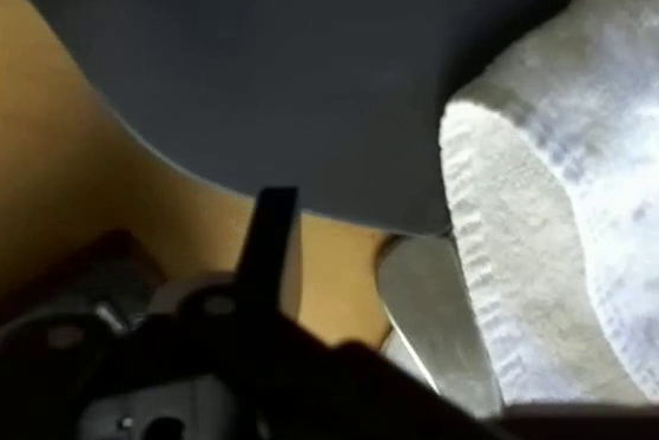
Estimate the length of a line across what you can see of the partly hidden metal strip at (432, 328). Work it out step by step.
Physical span ≈ 2.0 cm
Endpoints: (400, 339), (474, 316)
Span in the image = √((474 - 400)² + (339 - 316)²) = 77 px
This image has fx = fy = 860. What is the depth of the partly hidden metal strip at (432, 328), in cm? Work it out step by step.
Distance from the camera = focal length · physical span / span in the image = 860 · 2.0 / 77 = 22.3 cm
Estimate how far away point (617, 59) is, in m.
0.18
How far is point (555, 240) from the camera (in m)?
0.22
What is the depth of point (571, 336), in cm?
23.3
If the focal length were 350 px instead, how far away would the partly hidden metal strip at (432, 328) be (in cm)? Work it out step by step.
Distance from the camera = focal length · physical span / span in the image = 350 · 2.0 / 77 = 9.1 cm
